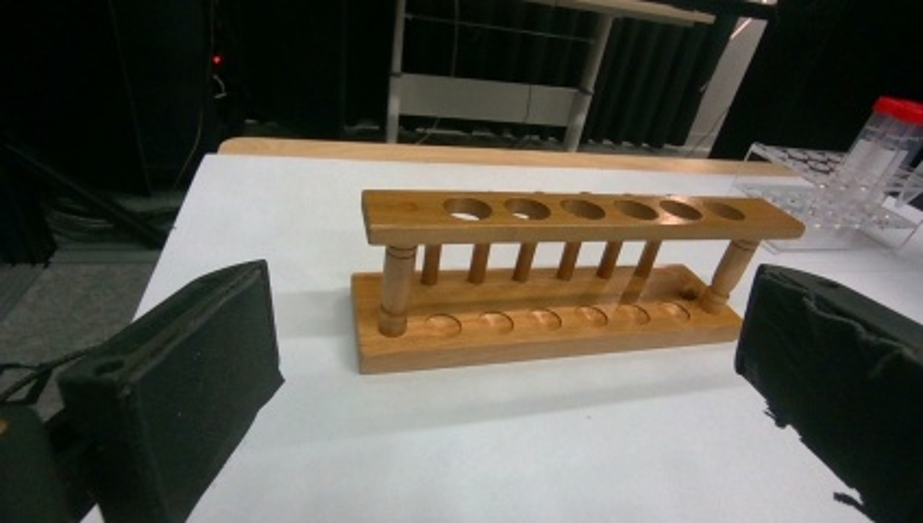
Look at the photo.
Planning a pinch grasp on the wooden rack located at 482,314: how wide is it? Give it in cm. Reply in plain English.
The breadth of the wooden rack located at 482,314 is about 9.0 centimeters.
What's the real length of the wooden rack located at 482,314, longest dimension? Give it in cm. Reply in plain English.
The length of the wooden rack located at 482,314 is about 23.2 centimeters.
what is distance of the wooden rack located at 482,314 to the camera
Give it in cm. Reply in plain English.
Seen from the camera, the wooden rack located at 482,314 lies at a depth of 26.6 centimeters.
